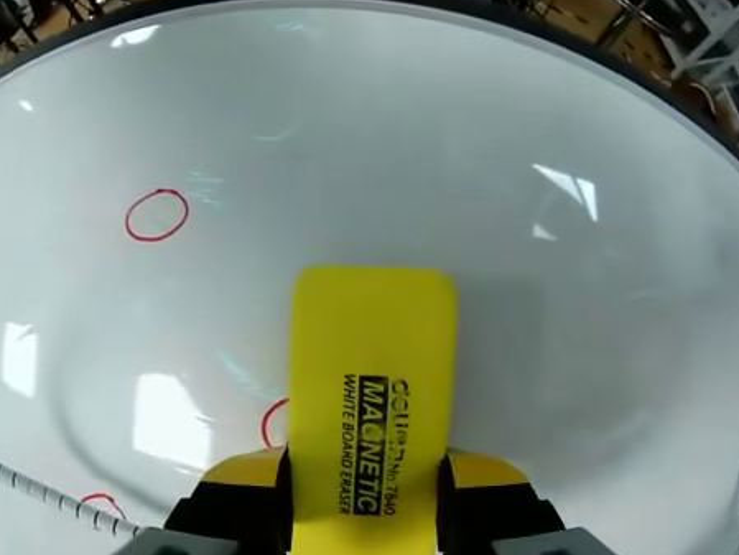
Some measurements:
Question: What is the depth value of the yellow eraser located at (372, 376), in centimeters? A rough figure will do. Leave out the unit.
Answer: 9

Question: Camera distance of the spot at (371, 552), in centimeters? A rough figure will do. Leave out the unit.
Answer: 8

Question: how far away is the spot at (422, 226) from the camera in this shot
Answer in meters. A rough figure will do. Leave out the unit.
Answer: 0.13

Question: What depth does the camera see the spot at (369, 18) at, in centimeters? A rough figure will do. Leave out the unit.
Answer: 16

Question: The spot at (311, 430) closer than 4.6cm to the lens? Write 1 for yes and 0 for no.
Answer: 0

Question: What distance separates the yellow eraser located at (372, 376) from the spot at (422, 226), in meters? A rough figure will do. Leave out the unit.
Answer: 0.07

